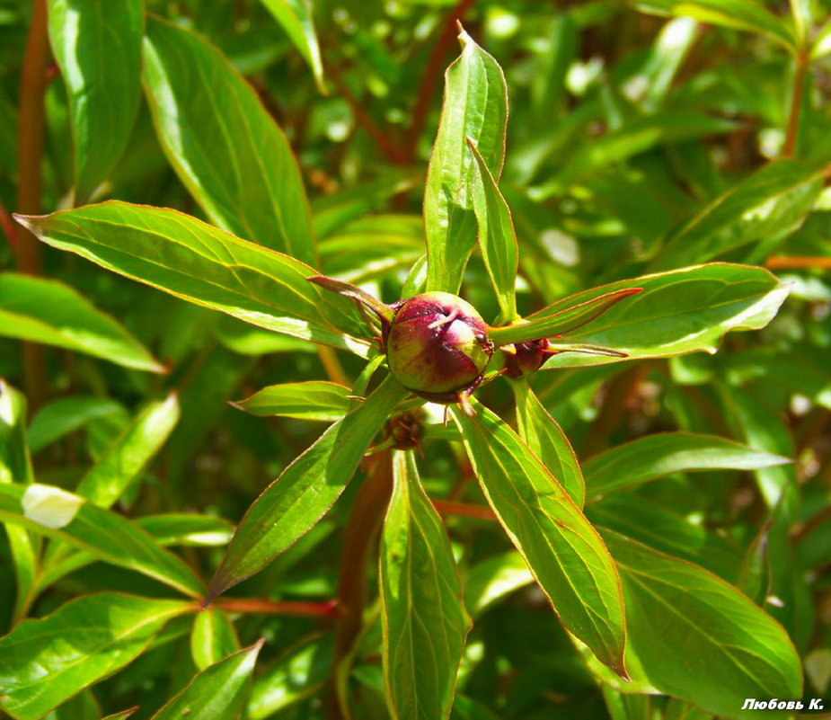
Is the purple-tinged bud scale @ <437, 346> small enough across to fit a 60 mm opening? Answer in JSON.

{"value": true}

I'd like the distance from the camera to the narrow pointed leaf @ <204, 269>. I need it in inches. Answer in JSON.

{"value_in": 13}

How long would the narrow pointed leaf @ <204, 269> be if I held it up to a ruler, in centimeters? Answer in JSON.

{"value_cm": 8}

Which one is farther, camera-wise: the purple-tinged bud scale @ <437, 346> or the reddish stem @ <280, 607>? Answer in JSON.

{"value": "reddish stem"}

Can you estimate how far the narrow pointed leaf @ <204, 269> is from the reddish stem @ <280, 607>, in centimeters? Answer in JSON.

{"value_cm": 13}

